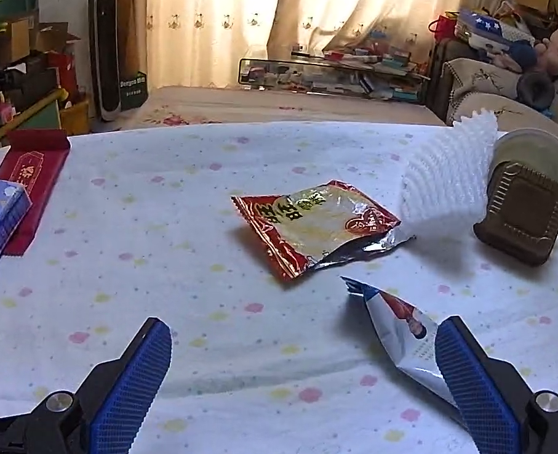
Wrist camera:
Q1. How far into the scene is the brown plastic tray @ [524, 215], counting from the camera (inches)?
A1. ~9.1 in

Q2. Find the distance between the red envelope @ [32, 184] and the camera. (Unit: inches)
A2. ~10.3 in

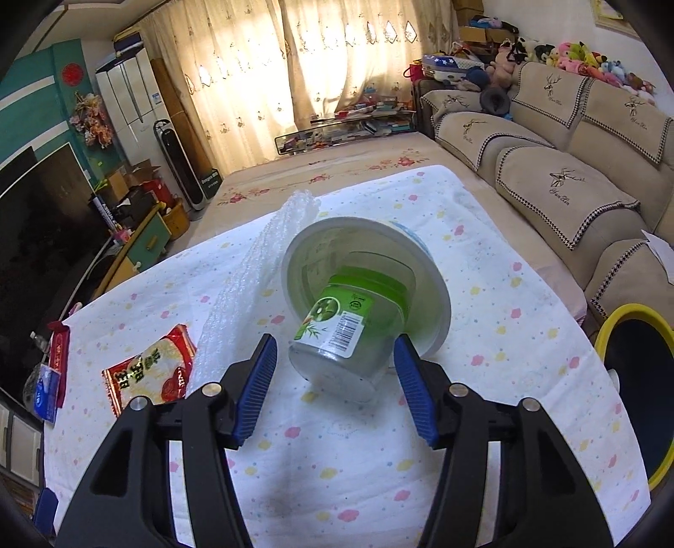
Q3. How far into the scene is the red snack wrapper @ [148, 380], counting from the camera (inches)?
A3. ~6.2 in

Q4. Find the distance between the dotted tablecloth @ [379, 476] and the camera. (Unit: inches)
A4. ~4.1 in

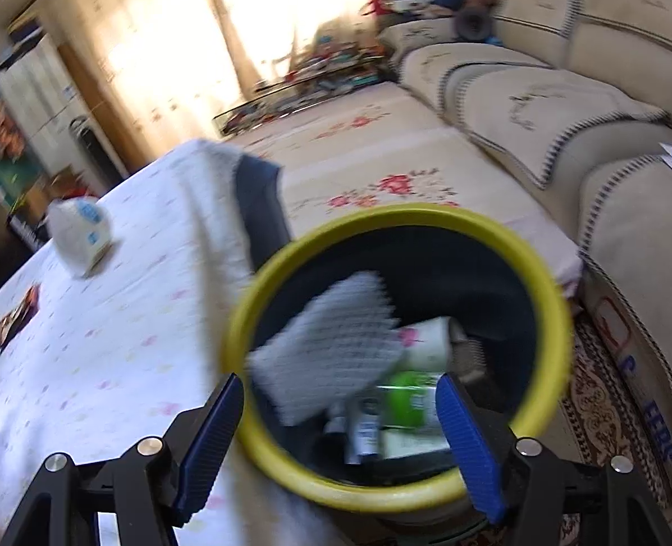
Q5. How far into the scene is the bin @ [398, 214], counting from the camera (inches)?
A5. ~11.0 in

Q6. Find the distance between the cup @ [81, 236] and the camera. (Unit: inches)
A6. ~10.8 in

